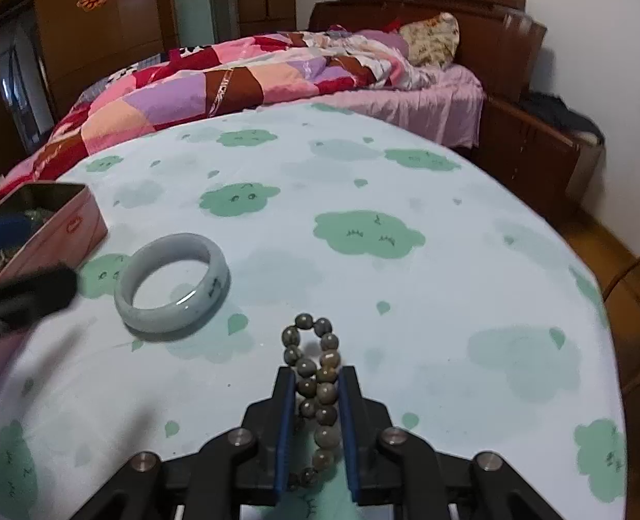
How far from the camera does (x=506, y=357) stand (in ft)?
0.423

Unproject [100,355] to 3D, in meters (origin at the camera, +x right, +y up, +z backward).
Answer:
(-0.123, -0.050, -0.140)

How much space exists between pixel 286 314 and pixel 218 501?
0.112 m

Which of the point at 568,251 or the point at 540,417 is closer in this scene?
the point at 540,417

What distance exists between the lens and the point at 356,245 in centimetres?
19.4

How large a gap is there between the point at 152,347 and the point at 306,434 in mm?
93

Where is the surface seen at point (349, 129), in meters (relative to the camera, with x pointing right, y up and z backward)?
(0.032, 0.143, -0.324)

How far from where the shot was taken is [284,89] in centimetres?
91.7

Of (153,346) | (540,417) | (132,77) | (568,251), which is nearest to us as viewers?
(540,417)

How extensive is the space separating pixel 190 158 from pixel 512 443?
1.141ft

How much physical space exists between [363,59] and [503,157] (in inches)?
29.65

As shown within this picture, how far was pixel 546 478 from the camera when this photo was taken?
81 millimetres

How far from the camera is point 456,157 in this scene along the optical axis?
278mm

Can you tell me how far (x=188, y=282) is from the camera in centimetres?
17.9

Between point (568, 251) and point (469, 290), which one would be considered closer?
point (469, 290)

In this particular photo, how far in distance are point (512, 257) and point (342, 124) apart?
0.781ft

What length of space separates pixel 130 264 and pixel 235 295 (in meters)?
0.075

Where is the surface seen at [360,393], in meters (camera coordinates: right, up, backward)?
(0.013, -0.043, -0.096)

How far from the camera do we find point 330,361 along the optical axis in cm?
12.0

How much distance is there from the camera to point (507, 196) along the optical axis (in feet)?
0.759

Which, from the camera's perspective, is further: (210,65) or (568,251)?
(210,65)

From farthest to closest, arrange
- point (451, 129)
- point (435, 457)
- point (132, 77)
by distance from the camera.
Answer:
point (451, 129)
point (132, 77)
point (435, 457)

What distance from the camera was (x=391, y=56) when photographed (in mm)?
1093
